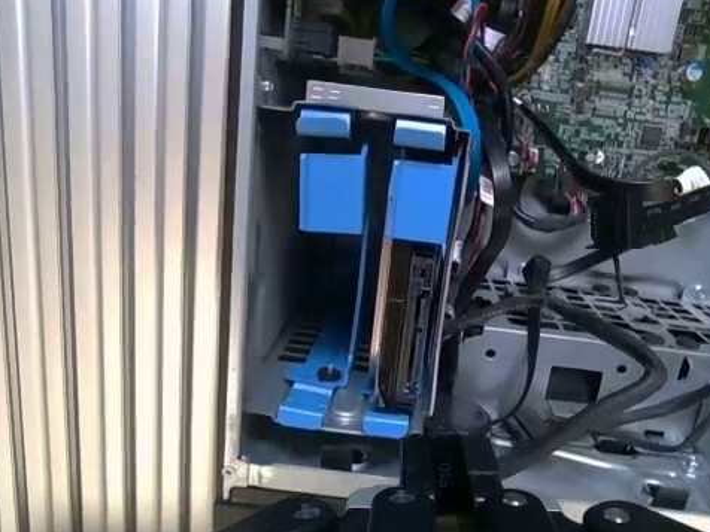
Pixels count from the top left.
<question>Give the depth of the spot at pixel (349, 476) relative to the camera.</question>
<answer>20.5 centimetres</answer>
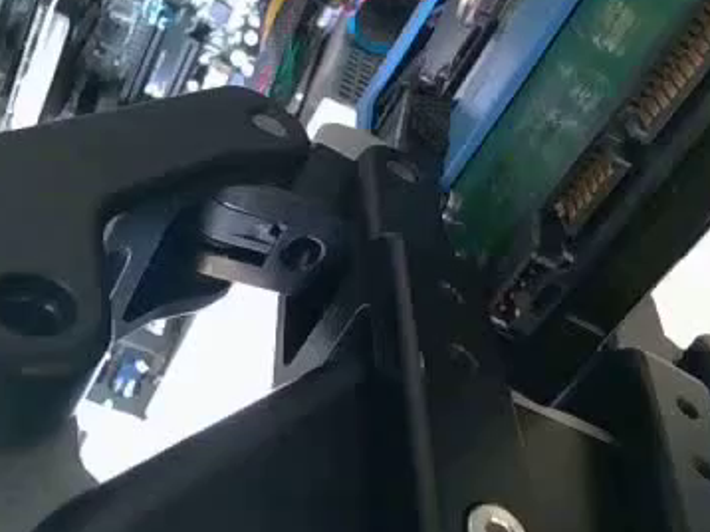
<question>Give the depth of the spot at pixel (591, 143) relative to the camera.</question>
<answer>10.2 centimetres</answer>
